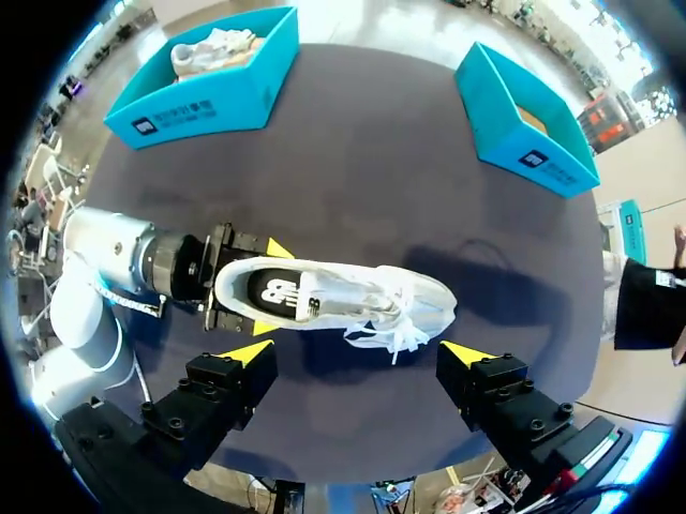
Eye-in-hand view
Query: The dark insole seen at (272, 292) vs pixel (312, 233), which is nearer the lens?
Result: The dark insole seen at (272, 292)
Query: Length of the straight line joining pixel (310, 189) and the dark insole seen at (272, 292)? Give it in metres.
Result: Roughly 0.162 m
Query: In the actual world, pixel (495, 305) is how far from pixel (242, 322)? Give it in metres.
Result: Roughly 0.395 m
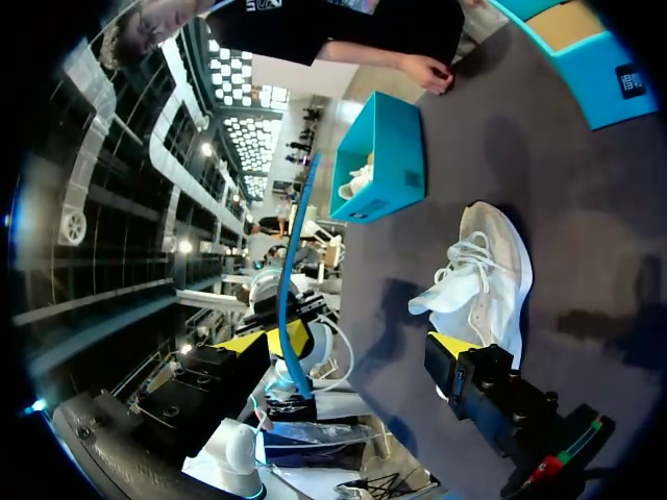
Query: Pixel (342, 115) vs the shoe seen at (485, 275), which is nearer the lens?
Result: The shoe seen at (485, 275)
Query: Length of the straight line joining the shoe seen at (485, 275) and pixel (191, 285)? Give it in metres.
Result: Roughly 9.043 m
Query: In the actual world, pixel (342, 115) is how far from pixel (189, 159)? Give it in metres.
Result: Roughly 5.382 m
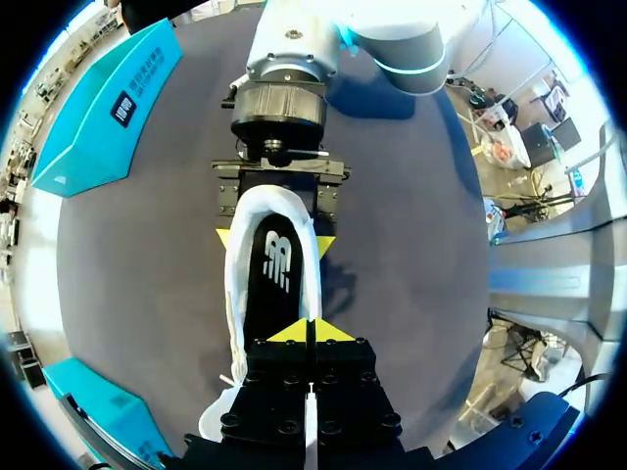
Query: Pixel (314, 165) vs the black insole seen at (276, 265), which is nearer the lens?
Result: Pixel (314, 165)
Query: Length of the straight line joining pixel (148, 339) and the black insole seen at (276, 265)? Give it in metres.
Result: Roughly 0.249 m
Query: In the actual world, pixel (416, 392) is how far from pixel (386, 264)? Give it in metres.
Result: Roughly 0.230 m
